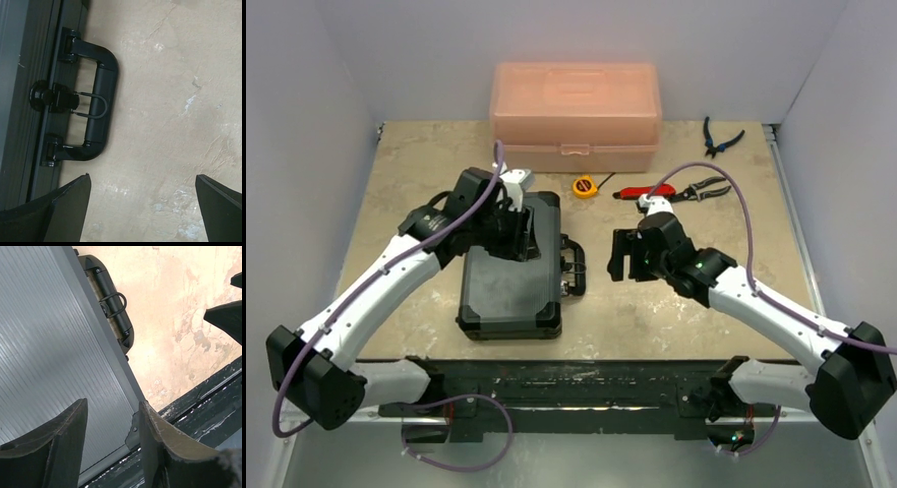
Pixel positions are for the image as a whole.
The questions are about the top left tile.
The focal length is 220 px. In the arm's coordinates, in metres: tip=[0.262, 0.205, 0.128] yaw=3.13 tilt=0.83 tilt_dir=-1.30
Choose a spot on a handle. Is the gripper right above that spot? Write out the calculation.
Handle: at (97, 108)
Spot straight below the gripper: (171, 159)
Gap right in the picture ≈ -0.084 m
Gap up in the picture ≈ 0.060 m
Picture right, in the arm's axes = (cos(yaw), sin(yaw)) = (cos(3.13), sin(3.13)) = (-1.000, 0.012)
Picture up, in the arm's axes = (-sin(yaw), cos(yaw)) = (-0.012, -1.000)
Move = gap right × picture right + gap up × picture up = -0.084 × (-1.000, 0.012) + 0.060 × (-0.012, -1.000) = (0.083, -0.061) m
Target = tip + move = (0.262, 0.205) + (0.083, -0.061) = (0.345, 0.144) m
Distance to move = √(0.083² + (-0.061)²) = 0.103 m
Lined up (within 0.02 m)? 0.103 ≥ 0.02, so no
